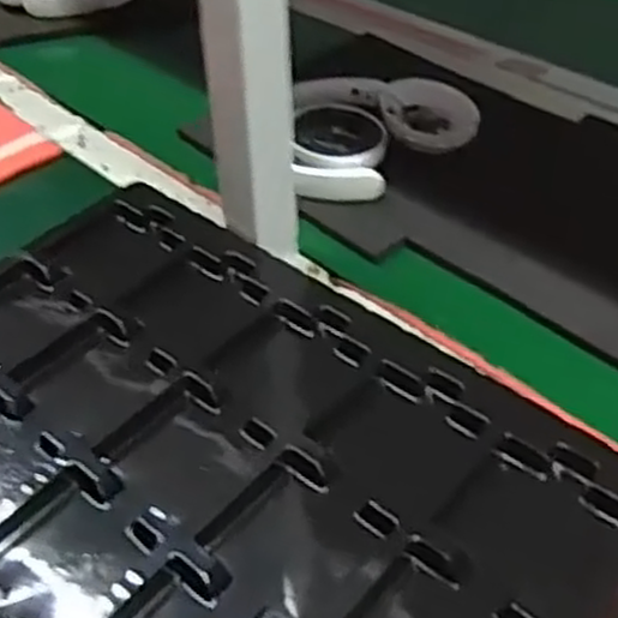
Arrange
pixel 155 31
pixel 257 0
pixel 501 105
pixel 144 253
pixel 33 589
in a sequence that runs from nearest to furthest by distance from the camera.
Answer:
1. pixel 33 589
2. pixel 257 0
3. pixel 144 253
4. pixel 501 105
5. pixel 155 31

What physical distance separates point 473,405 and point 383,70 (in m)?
0.47

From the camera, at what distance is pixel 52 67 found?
102.9 cm

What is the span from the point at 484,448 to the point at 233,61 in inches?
11.09

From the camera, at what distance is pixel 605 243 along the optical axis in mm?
801

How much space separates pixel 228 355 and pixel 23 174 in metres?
0.32

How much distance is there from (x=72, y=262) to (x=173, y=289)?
0.09 metres

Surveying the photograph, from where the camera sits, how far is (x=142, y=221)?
0.70m

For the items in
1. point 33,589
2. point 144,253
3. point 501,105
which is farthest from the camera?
point 501,105

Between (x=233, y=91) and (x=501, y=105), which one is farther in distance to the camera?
(x=501, y=105)

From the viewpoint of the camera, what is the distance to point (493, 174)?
78.3cm

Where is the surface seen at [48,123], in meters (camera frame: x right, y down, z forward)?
(-0.255, -0.181, 0.861)

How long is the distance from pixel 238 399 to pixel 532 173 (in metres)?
0.36

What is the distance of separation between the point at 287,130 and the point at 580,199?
0.31 meters

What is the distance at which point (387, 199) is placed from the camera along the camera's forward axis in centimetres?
73.4

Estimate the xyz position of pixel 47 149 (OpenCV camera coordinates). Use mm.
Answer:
(-242, -147, 818)

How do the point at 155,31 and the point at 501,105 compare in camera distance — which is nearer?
the point at 501,105

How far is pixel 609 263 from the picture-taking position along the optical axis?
31.65 inches

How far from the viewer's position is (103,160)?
2.665ft

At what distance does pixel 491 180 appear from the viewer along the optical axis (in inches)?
30.86

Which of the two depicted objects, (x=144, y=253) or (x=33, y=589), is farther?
(x=144, y=253)

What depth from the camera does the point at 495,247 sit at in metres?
0.69

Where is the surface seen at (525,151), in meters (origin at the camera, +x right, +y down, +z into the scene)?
(0.188, -0.137, 0.787)
